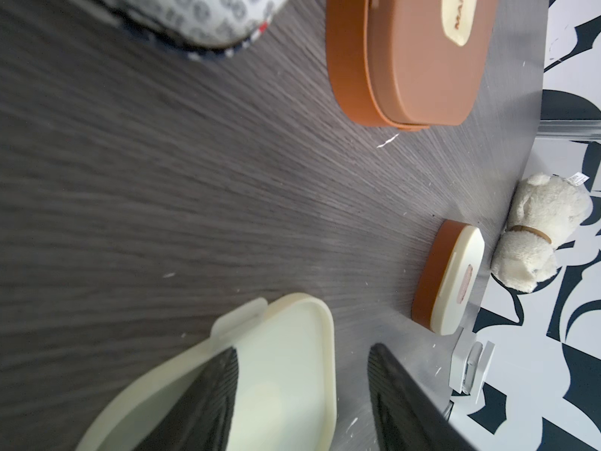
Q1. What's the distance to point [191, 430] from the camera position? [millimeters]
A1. Around 60 mm.

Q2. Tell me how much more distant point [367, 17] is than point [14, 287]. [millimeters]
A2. Around 27 mm.

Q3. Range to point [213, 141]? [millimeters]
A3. Around 73 mm.

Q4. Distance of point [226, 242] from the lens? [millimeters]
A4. Around 85 mm.

